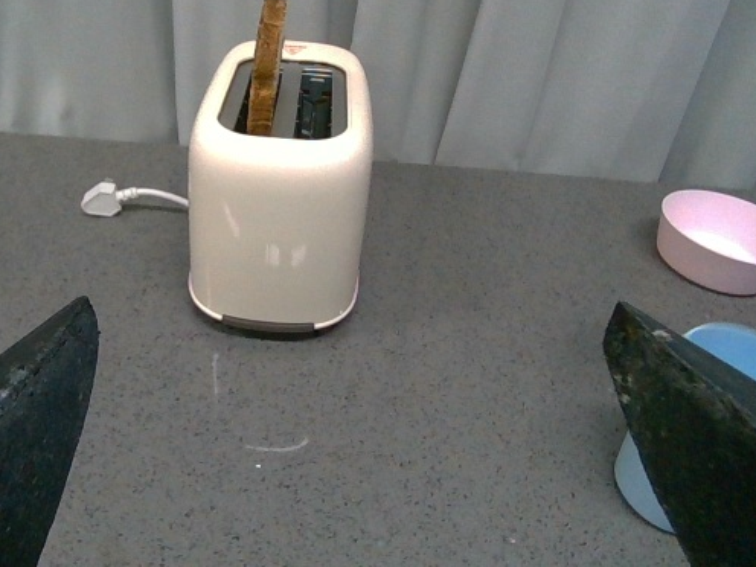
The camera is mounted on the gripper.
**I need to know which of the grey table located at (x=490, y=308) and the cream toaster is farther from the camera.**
the grey table

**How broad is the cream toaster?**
~121 mm

